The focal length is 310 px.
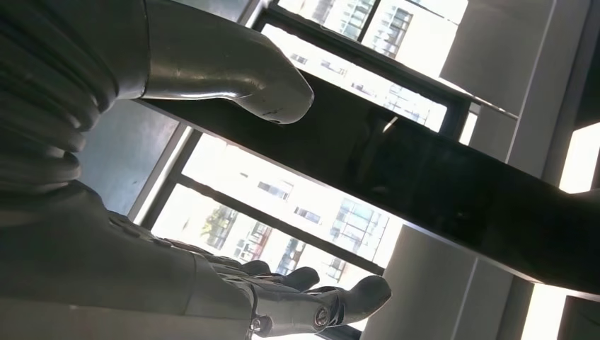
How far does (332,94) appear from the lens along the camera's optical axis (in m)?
0.427

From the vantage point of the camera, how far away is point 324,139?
0.419 metres

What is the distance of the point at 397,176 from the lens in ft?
1.363

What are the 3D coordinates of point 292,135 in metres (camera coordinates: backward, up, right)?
(-0.418, 0.053, -0.010)

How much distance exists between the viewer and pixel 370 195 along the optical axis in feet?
1.350

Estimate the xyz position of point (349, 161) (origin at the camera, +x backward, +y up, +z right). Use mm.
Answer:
(-416, 18, 67)

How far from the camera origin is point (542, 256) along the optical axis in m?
0.406

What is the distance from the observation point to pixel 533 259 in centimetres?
40.5

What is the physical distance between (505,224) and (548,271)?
0.268 feet

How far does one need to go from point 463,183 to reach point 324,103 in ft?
0.722

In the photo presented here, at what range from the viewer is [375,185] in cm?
41.3

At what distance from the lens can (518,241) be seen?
40.8cm

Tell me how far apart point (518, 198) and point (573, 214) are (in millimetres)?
77

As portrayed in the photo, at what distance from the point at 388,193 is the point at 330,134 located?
0.113 metres

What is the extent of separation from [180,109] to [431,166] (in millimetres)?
354

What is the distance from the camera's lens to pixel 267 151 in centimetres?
41.6

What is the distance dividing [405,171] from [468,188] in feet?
0.297

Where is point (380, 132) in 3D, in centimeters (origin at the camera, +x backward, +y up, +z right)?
(-42.2, 5.8, 11.1)
